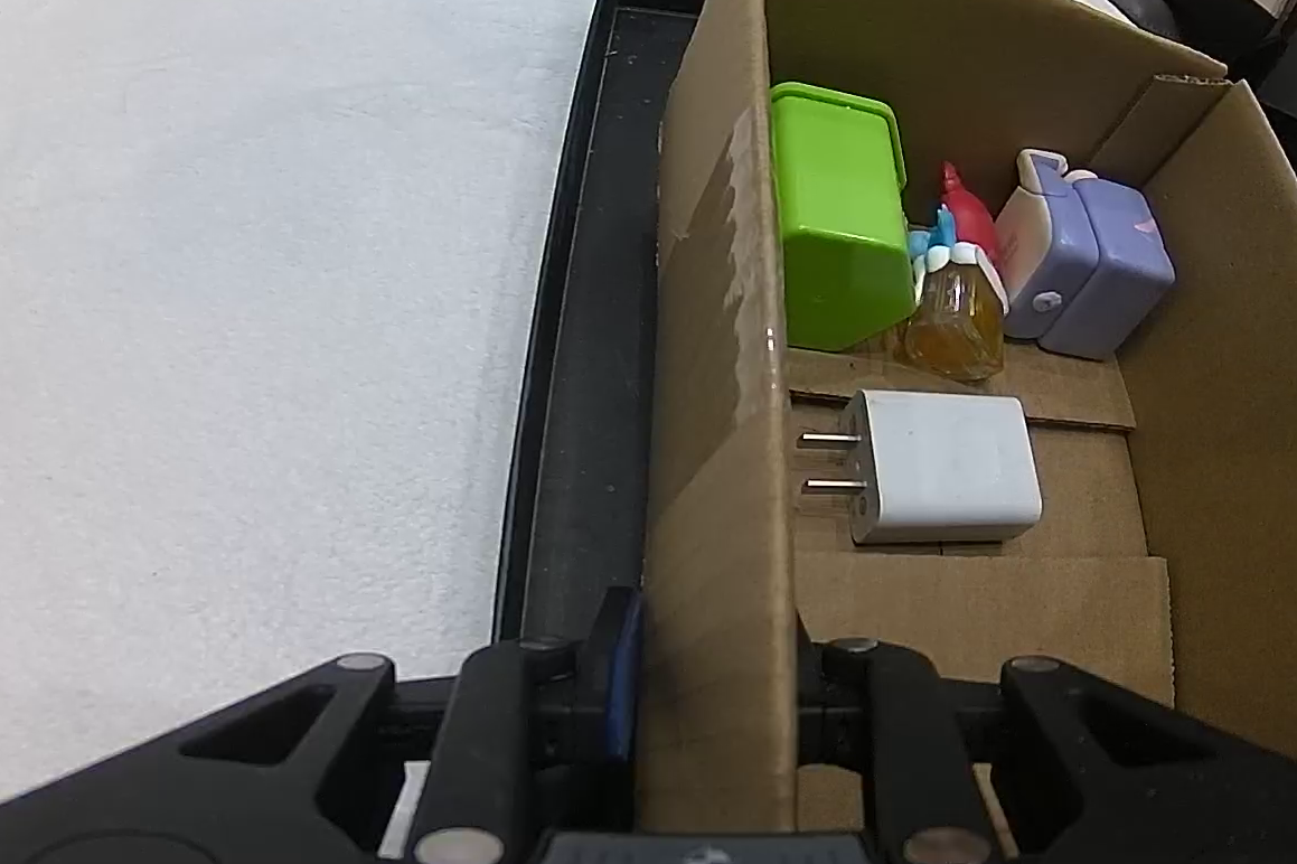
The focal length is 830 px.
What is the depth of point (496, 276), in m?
0.23
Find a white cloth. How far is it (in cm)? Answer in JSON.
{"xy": [168, 396], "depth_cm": 19.8}
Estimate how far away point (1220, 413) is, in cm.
20.3
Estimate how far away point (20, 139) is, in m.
0.23
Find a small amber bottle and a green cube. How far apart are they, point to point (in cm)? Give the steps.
Small amber bottle: pixel (951, 336), depth: about 21.6 cm
Green cube: pixel (839, 165), depth: about 19.5 cm
Difference across the image: about 5.2 cm
Depth difference = 21.6 - 19.5 = 2.1 cm
Straight-line distance = sqrt(difference across the image^2 + depth difference^2) = sqrt(5.2^2 + 2.1^2) = 5.6 cm
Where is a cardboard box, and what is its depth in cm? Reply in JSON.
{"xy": [1225, 548], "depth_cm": 19.5}
